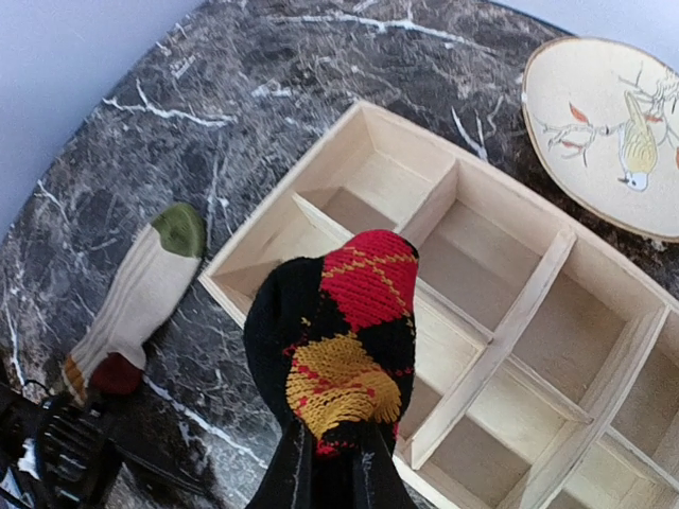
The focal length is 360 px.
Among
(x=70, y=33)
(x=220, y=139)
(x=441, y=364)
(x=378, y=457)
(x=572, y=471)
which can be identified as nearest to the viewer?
(x=378, y=457)

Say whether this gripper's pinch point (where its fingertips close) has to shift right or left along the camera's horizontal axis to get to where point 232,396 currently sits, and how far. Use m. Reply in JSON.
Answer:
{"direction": "left", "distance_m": 0.070}

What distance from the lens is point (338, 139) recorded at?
0.228 metres

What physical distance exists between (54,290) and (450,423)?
42.0 cm

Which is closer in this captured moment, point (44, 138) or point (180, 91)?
point (180, 91)

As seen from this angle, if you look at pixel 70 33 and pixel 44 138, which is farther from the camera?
pixel 44 138

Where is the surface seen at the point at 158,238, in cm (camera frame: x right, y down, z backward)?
(-15.2, -1.5, -29.8)

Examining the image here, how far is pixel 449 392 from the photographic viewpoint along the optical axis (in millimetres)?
202

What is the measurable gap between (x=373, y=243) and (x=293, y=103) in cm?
25.8

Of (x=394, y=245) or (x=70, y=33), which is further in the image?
(x=70, y=33)

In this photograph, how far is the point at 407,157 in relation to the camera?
246 mm

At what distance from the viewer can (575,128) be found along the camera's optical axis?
22.4cm

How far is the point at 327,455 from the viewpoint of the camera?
0.235 feet

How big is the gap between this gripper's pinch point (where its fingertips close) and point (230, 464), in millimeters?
178

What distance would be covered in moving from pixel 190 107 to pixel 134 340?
25.3 cm

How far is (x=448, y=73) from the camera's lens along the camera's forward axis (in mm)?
284

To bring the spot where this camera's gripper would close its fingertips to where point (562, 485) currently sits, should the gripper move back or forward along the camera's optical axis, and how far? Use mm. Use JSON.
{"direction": "forward", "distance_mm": 32}

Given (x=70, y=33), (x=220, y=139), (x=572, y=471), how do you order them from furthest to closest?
(x=70, y=33) → (x=220, y=139) → (x=572, y=471)

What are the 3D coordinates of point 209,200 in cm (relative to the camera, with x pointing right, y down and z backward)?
(-10.6, -4.7, -30.6)

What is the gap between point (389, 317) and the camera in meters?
0.096

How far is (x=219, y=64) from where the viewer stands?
0.377 metres

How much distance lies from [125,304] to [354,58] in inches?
12.36

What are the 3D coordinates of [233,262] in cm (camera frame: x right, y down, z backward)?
(-6.0, 0.5, -22.3)

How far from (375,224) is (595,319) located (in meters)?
0.166

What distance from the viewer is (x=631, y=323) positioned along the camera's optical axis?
0.555ft

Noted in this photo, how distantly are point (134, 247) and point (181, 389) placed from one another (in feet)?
0.454

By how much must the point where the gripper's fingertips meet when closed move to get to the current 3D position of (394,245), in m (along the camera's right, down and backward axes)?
(0.018, -0.055, -0.013)
